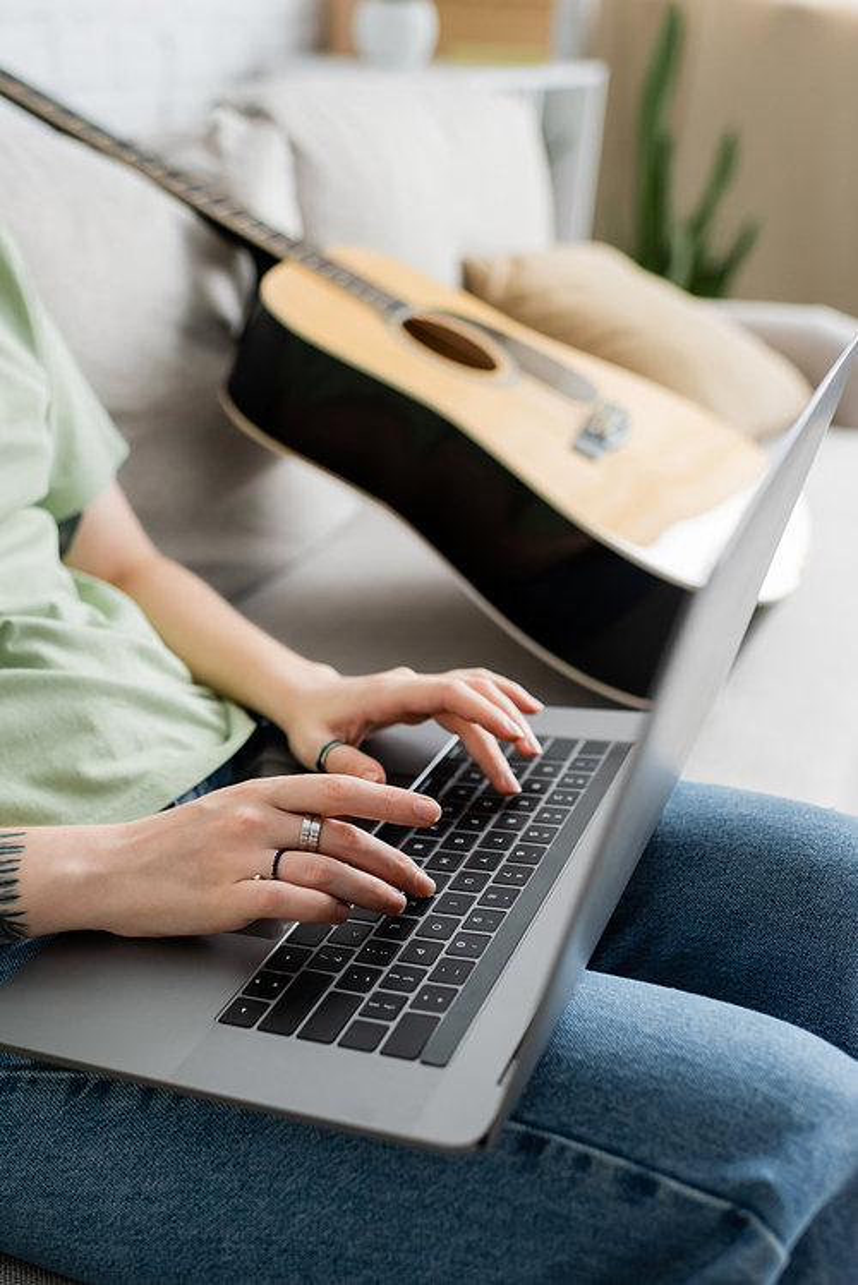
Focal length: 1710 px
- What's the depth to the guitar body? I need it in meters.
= 1.23
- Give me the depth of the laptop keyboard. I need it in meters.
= 0.85
